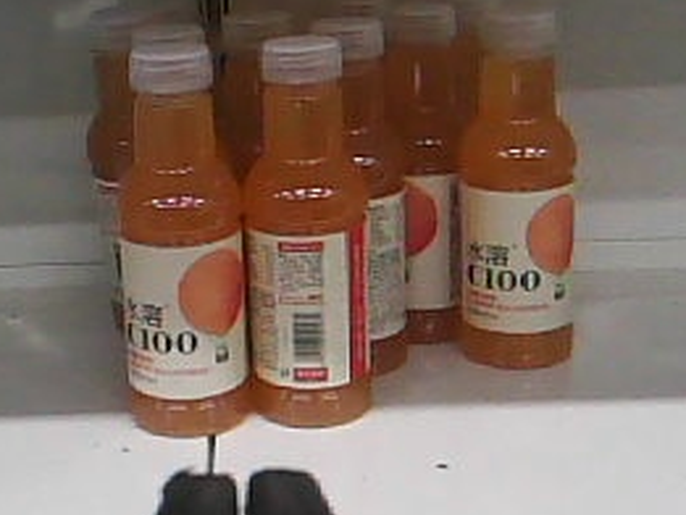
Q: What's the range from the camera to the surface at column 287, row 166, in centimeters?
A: 63.6
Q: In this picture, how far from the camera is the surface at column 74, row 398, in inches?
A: 27.9
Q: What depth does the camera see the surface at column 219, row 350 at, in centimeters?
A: 65.2
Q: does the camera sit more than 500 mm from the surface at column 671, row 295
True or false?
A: true
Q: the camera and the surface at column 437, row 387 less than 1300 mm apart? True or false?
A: true
